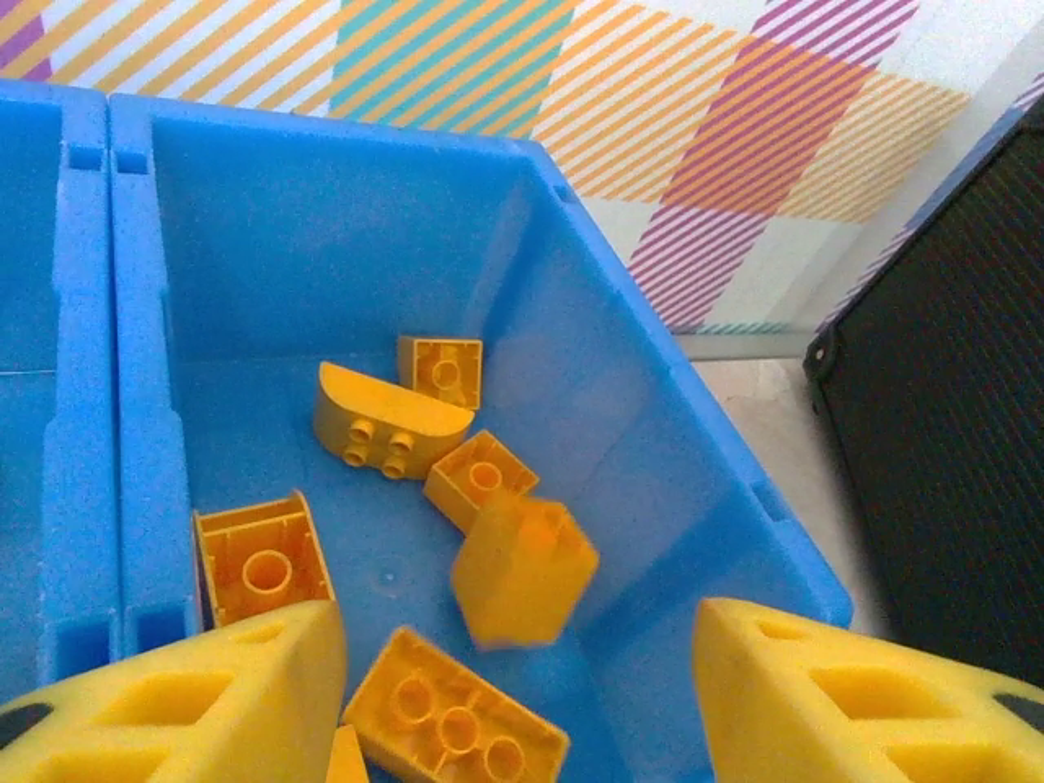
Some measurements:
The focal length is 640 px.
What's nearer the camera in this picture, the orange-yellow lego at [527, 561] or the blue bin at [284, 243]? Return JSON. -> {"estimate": "orange-yellow lego"}
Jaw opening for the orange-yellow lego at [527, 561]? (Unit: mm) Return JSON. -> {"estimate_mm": 43}
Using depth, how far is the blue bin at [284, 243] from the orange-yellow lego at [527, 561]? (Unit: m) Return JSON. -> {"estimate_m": 0.145}
